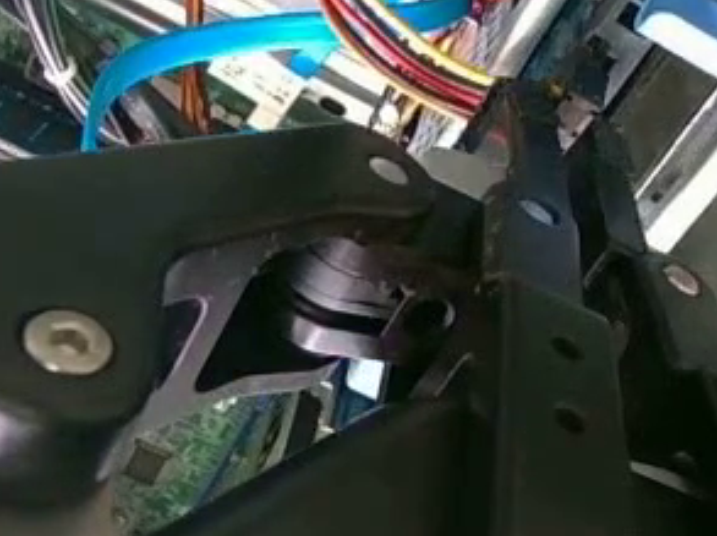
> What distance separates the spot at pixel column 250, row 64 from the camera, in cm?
roughly 26.7 centimeters
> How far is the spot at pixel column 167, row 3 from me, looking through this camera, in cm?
roughly 31.8 centimeters
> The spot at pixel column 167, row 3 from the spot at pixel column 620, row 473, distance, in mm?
roughly 274 millimeters
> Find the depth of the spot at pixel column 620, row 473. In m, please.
roughly 0.077 meters
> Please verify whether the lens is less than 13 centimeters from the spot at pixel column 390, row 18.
no
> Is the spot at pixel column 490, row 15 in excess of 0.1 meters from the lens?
yes
